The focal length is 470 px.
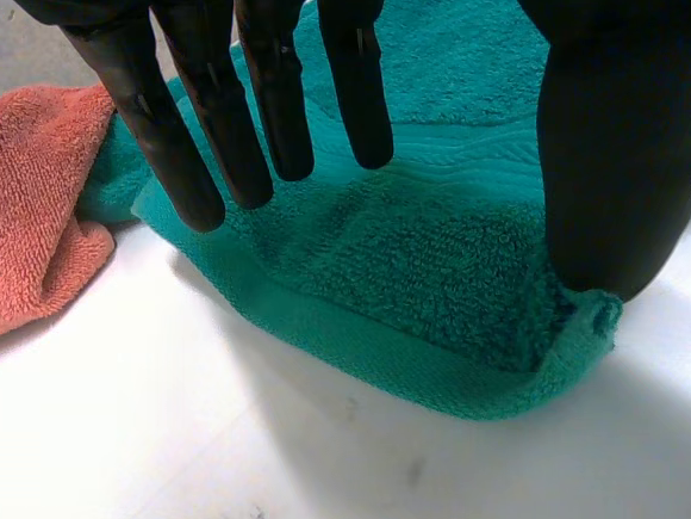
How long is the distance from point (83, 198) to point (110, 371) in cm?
12.7

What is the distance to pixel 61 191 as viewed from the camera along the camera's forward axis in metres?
0.24

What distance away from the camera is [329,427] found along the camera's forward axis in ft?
0.42

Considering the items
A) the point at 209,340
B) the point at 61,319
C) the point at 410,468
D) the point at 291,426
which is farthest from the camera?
the point at 61,319

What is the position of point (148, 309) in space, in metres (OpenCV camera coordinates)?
(-0.087, 0.022, 0.205)

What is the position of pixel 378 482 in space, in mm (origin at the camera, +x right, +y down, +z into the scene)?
(8, 55, 114)

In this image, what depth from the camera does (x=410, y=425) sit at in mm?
120

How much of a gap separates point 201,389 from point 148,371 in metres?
0.03

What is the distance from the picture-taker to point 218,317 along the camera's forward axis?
17.9 cm

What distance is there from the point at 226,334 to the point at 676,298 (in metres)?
0.14

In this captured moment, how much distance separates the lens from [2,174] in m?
0.22

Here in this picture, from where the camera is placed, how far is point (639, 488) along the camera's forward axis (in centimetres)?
9.1

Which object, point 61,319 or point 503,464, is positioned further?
point 61,319

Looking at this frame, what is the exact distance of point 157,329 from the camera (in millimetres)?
191

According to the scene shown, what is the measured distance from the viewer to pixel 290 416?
13.6cm

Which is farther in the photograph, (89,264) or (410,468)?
(89,264)

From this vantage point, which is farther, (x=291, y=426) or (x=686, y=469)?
(x=291, y=426)

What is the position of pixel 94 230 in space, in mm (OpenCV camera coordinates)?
(-140, -16, 261)

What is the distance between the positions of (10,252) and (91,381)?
87 millimetres

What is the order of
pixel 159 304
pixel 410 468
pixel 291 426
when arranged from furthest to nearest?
pixel 159 304, pixel 291 426, pixel 410 468

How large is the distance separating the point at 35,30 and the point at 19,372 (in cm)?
45.0

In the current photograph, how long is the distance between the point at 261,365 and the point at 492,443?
7.6 cm

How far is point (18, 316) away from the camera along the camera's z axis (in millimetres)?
231
